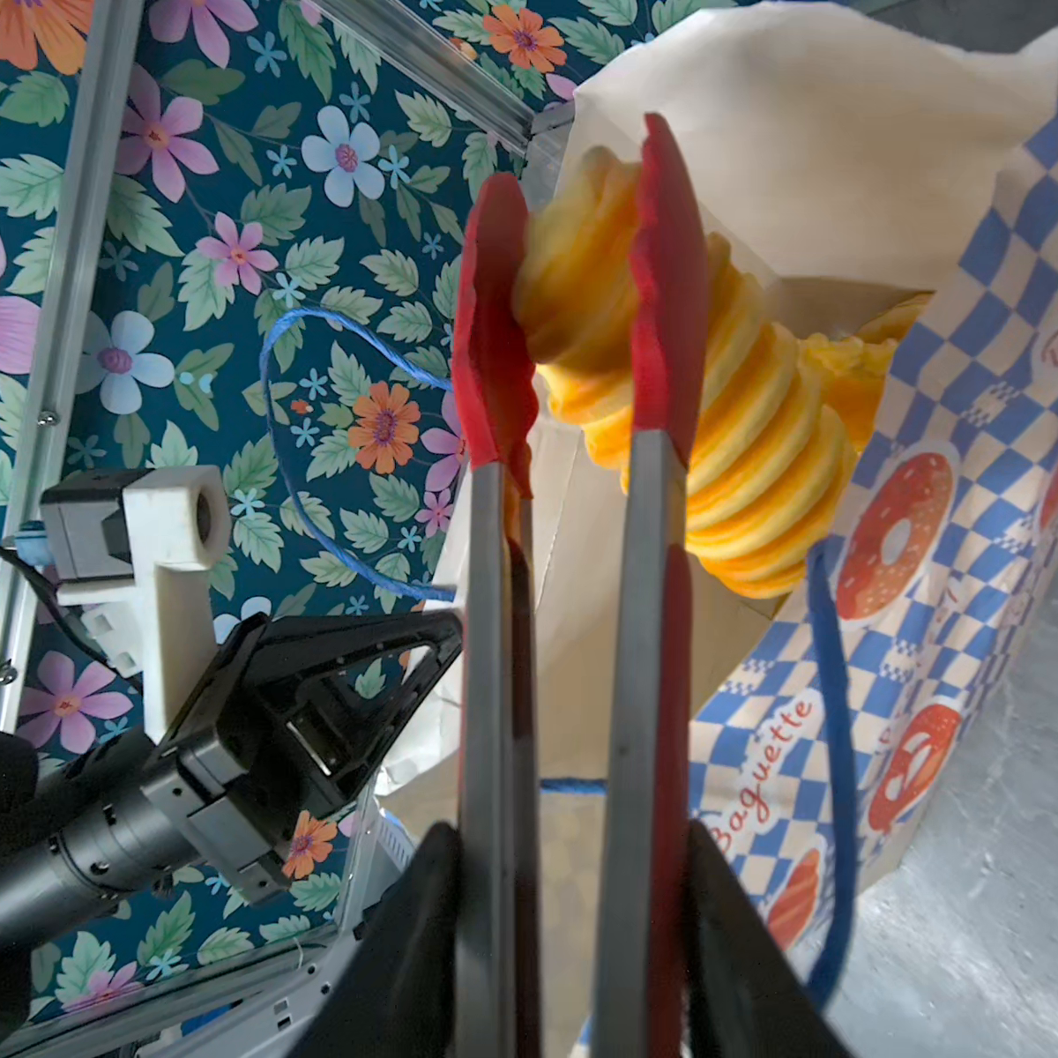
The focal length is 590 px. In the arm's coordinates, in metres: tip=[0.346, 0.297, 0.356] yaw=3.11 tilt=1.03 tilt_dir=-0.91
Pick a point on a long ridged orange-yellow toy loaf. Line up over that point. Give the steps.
Long ridged orange-yellow toy loaf: pixel (792, 394)
Where the gripper would land: (558, 849)
Gap right in the picture ≈ 0.018 m
Gap up in the picture ≈ 0.088 m
Picture right, in the arm's axes = (cos(yaw), sin(yaw)) = (cos(3.11), sin(3.11)) = (-1.000, 0.032)
Picture up, in the arm's axes = (-sin(yaw), cos(yaw)) = (-0.032, -1.000)
Move = gap right * picture right + gap up * picture up = 0.018 * (-1.000, 0.032) + 0.088 * (-0.032, -1.000) = (-0.021, -0.087) m
New position = tip + move = (0.346, 0.297) + (-0.021, -0.087) = (0.325, 0.210) m
Distance to move = sqrt((-0.021)^2 + (-0.087)^2) = 0.089 m
Lined up before the move (within 0.02 m)? 0.089 >= 0.02, so no
